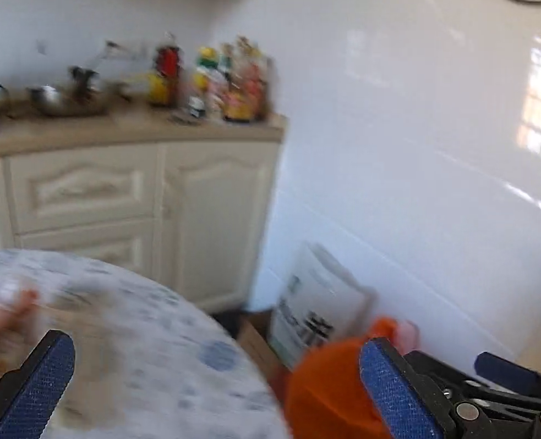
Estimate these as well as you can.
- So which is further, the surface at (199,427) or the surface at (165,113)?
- That's the surface at (165,113).
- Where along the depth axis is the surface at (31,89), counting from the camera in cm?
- I'd say 81.6cm.
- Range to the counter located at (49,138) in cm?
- It's 69.0cm away.
